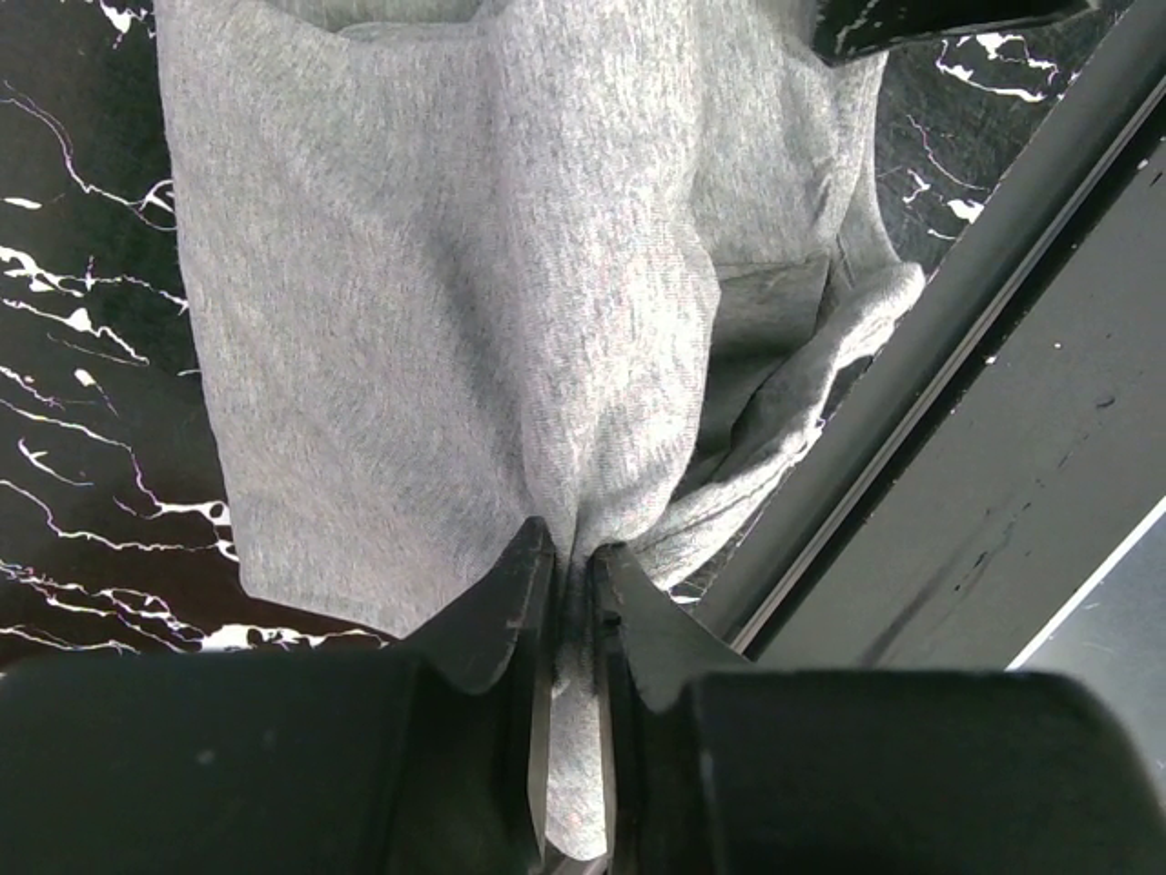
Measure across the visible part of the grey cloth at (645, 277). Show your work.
Real size ≈ 21.6 cm
Edges: (195, 326), (892, 251)
Size in pixels = √((892 − 195)² + (326 − 251)²) = 701 px
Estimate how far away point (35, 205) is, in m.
0.229
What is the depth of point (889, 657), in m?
0.340
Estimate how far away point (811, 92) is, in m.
0.219
